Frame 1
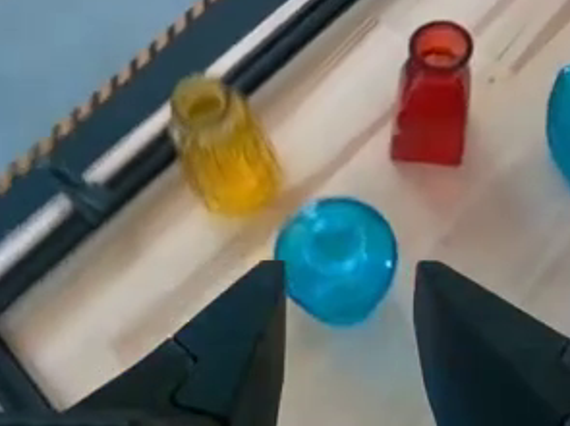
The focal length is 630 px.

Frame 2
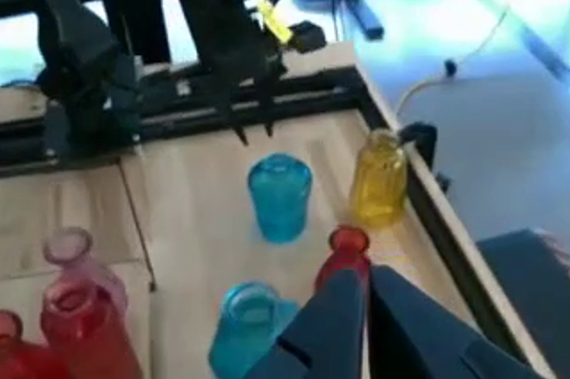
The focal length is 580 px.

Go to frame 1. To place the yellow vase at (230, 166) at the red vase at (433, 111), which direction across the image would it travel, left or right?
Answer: Right
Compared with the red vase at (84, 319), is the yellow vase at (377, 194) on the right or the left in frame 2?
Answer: Right
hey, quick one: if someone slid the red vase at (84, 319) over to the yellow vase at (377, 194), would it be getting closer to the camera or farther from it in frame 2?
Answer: Farther
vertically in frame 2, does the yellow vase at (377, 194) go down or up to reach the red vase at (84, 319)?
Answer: Down
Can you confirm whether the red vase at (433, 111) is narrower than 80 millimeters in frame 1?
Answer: Yes
